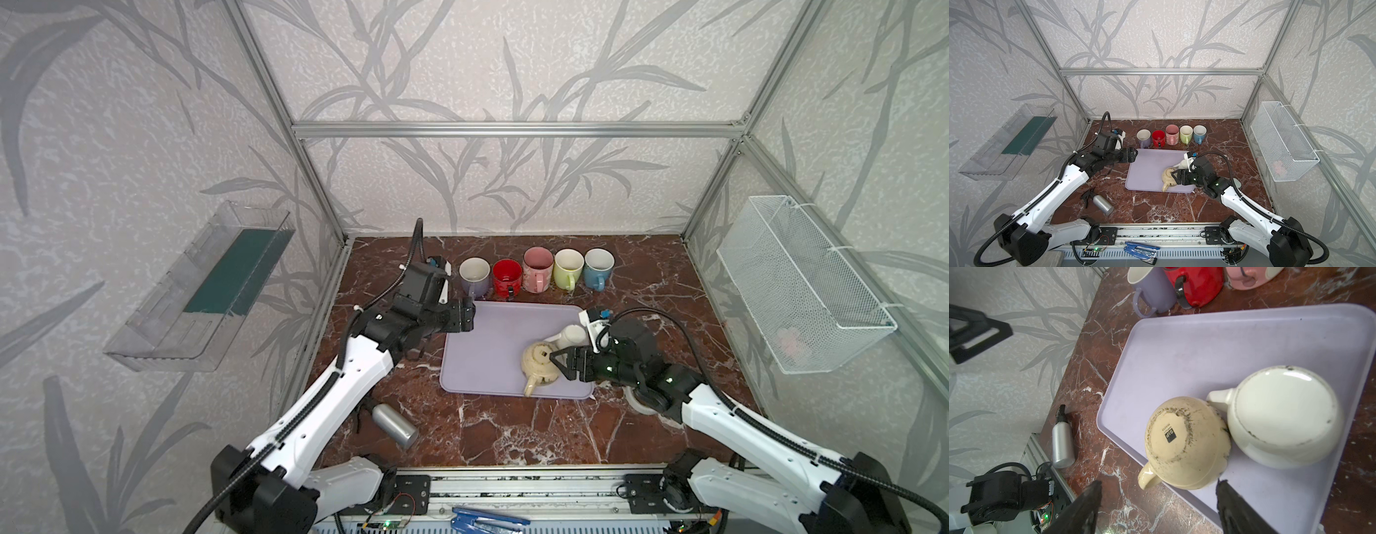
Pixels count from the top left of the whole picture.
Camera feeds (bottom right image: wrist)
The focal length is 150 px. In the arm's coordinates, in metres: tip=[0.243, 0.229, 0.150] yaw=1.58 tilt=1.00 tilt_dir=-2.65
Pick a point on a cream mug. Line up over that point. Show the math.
Cream mug: pixel (1182, 437)
Where the gripper would land: (1193, 479)
Offset right in the image: about -0.003 m
Offset up in the image: about 0.034 m
Image right, in the arm's axes = (cos(yaw), sin(yaw)) = (cos(1.58), sin(1.58)) = (-0.009, 1.000)
Image up, in the arm's axes = (-sin(yaw), cos(yaw)) = (-1.000, -0.009)
Move = offset right * image right + offset up * image up = -0.003 * (-0.009, 1.000) + 0.034 * (-1.000, -0.009) = (-0.034, -0.003) m
Goal = tip + move = (0.243, 0.229) + (-0.034, -0.003) = (0.209, 0.226) m
Distance to move = sqrt((-0.034)^2 + (-0.003)^2) = 0.034 m
Lined up already (within 0.02 m)? 0.034 >= 0.02, so no
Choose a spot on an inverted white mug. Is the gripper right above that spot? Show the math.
Inverted white mug: pixel (1283, 417)
Where the gripper would land: (1193, 479)
Offset right in the image: about 0.074 m
Offset up in the image: about 0.037 m
Image right, in the arm's axes = (cos(yaw), sin(yaw)) = (cos(1.58), sin(1.58)) = (-0.009, 1.000)
Image up, in the arm's axes = (-sin(yaw), cos(yaw)) = (-1.000, -0.009)
Move = offset right * image right + offset up * image up = 0.074 * (-0.009, 1.000) + 0.037 * (-1.000, -0.009) = (-0.038, 0.074) m
Goal = tip + move = (0.243, 0.229) + (-0.038, 0.074) = (0.205, 0.303) m
Distance to move = sqrt((-0.038)^2 + 0.074^2) = 0.083 m
Lined up (within 0.02 m)? 0.083 >= 0.02, so no
